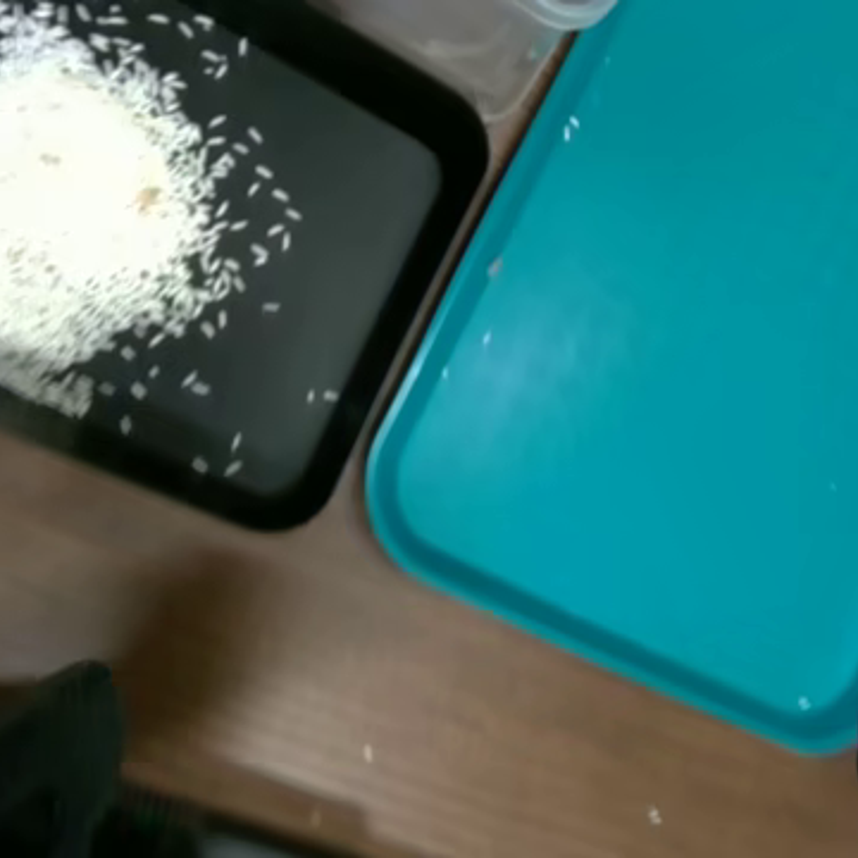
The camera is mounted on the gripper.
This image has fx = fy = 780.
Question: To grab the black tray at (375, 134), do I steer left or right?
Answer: Left.

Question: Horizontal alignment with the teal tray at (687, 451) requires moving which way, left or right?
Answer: Right.

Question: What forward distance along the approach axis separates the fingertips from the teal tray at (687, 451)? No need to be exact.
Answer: 27 centimetres.

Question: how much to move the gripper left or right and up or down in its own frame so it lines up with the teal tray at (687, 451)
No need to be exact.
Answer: 9 centimetres to the right; 10 centimetres down.

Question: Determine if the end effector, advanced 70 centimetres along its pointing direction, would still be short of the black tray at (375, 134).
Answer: Nope.

